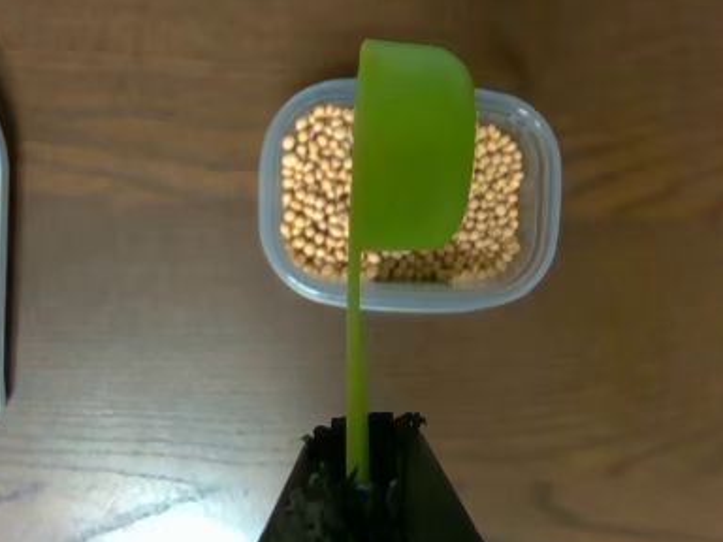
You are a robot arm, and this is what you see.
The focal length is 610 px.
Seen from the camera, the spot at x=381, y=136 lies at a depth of 11.3 centimeters.
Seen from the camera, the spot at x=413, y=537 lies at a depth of 6.4 centimeters.
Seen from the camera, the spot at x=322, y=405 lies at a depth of 39.5 centimeters.
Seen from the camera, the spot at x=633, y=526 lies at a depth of 42.7 centimeters.
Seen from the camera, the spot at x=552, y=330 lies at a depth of 41.3 centimeters.
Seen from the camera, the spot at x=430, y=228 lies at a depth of 11.8 centimeters.
